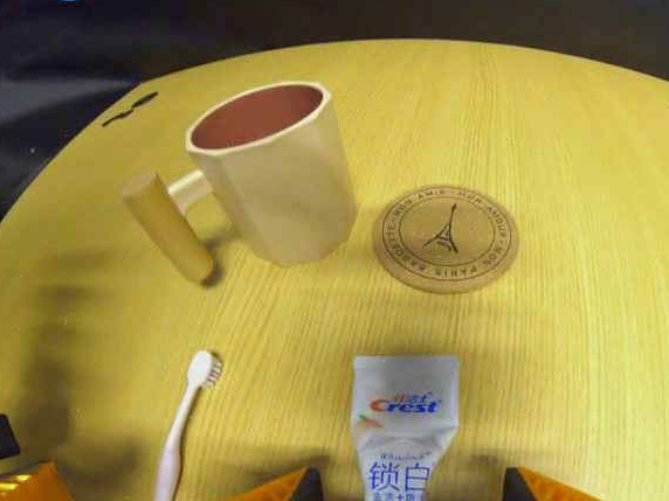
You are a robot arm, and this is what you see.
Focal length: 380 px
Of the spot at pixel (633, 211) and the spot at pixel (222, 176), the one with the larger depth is the spot at pixel (633, 211).
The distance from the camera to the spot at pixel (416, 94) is 38.5 centimetres.
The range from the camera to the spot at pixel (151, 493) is 16.4 centimetres.
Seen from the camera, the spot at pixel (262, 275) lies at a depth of 25.1 centimetres.
